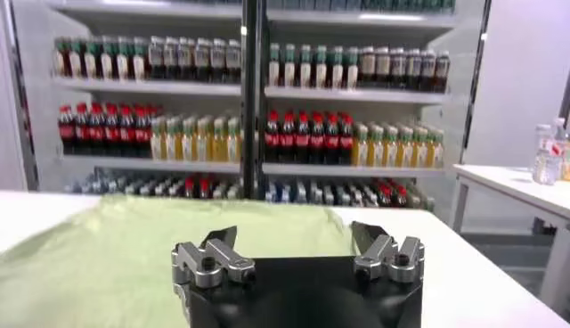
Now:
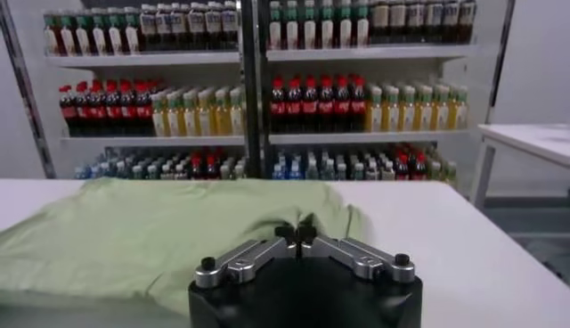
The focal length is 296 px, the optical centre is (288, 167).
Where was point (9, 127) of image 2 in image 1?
out of view
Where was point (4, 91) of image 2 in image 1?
out of view
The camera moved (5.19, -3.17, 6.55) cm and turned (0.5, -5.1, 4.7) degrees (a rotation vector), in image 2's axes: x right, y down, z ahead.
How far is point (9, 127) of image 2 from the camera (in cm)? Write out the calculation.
Same point in image 1: out of view, so can't triangulate
Depth ≈ 192.9 cm
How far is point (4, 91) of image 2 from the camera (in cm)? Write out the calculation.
Same point in image 1: out of view, so can't triangulate
Depth ≈ 184.8 cm
